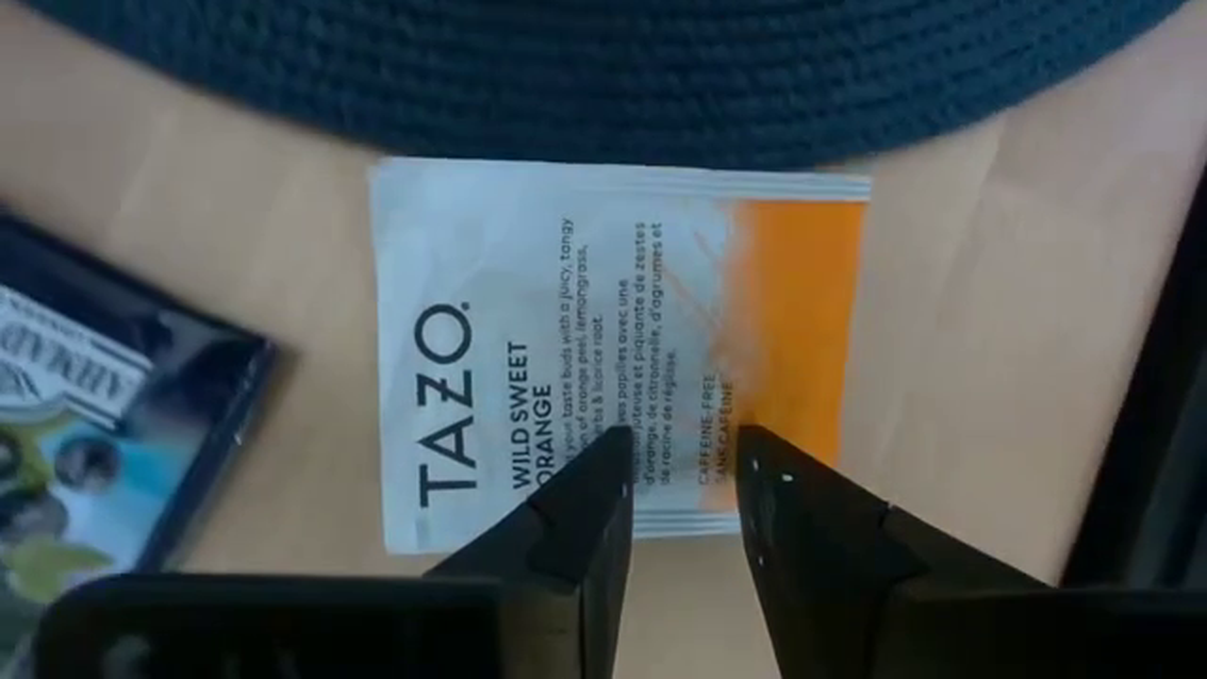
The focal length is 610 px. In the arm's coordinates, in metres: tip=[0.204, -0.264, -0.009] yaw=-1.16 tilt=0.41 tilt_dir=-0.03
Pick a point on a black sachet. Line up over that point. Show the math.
Black sachet: pixel (95, 434)
Going straight down, the gripper lands at: (664, 452)
Offset right in the picture ≈ -0.093 m
Offset up in the picture ≈ 0.004 m
Picture right, in the arm's axes = (cos(yaw), sin(yaw)) = (cos(-1.16), sin(-1.16)) = (0.399, -0.917)
Picture up, in the arm's axes = (-sin(yaw), cos(yaw)) = (0.917, 0.399)
Move = offset right · picture right + offset up · picture up = -0.093 · (0.399, -0.917) + 0.004 · (0.917, 0.399) = (-0.033, 0.087) m
New position = tip + move = (0.204, -0.264) + (-0.033, 0.087) = (0.171, -0.177) m
Distance to move = √((-0.033)² + 0.087²) = 0.093 m
Lined up before the move (within 0.02 m)? 0.093 ≥ 0.02, so no
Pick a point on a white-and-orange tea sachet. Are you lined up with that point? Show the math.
White-and-orange tea sachet: pixel (564, 340)
Going straight down, the gripper lands at: (664, 452)
Offset right in the picture ≈ -0.019 m
Offset up in the picture ≈ 0.020 m
Picture right, in the arm's axes = (cos(yaw), sin(yaw)) = (cos(-1.16), sin(-1.16)) = (0.399, -0.917)
Picture up, in the arm's axes = (-sin(yaw), cos(yaw)) = (0.917, 0.399)
Move = offset right · picture right + offset up · picture up = -0.019 · (0.399, -0.917) + 0.020 · (0.917, 0.399) = (0.011, 0.025) m
New position = tip + move = (0.204, -0.264) + (0.011, 0.025) = (0.215, -0.239) m
Distance to move = √(0.011² + 0.025²) = 0.027 m
Lined up (within 0.02 m)? 0.027 ≥ 0.02, so no
